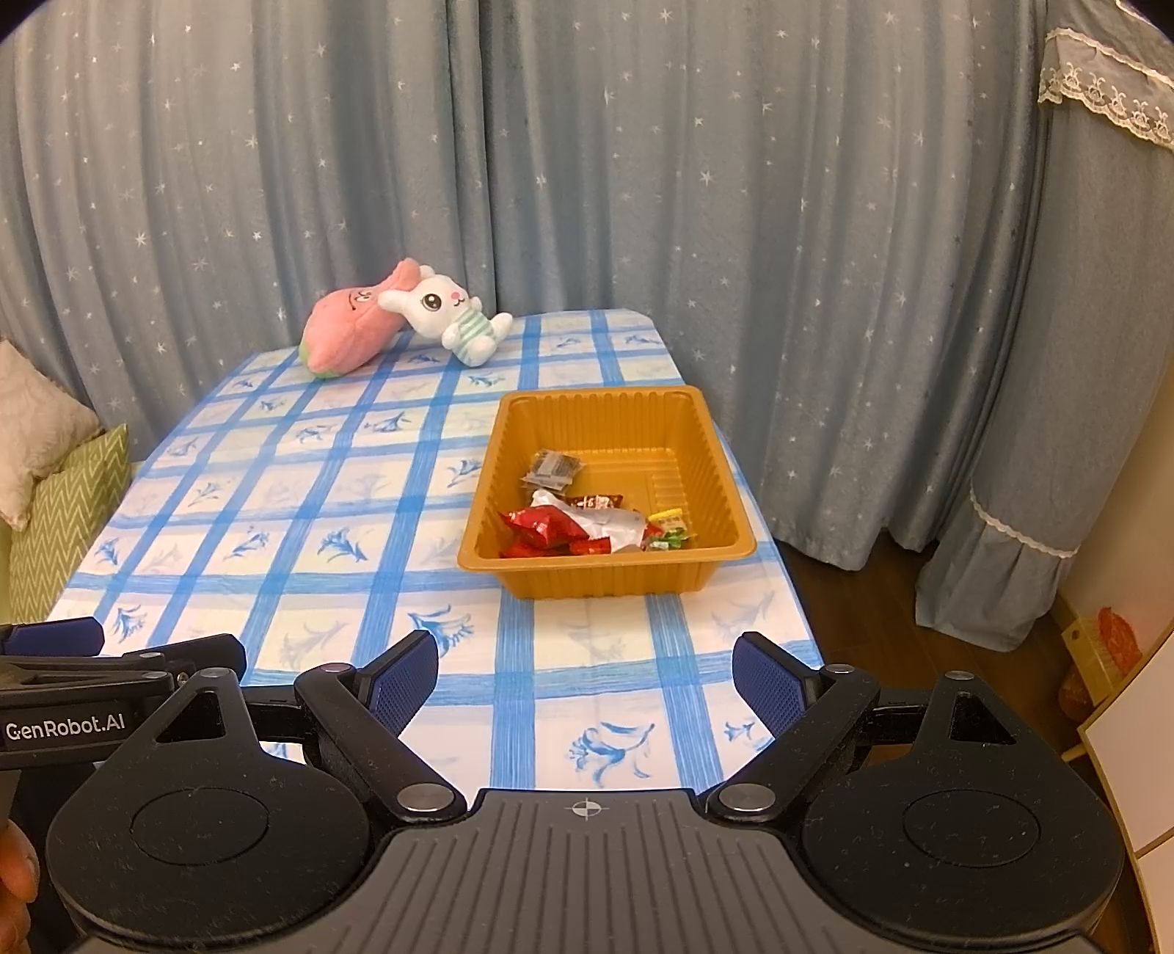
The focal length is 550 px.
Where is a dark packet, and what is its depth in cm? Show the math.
Pixel: (552, 468)
Edges: (530, 465), (574, 479)
Apparent size = sqrt((574 - 530)^2 + (479 - 465)^2) = 46 px
Physical size: about 4.4 cm
Distance = focal length * physical size / apparent size = 550 * 4.4 / 46 = 52.6 cm
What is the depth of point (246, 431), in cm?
68.1
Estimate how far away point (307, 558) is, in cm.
47.7
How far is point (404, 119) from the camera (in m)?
0.705
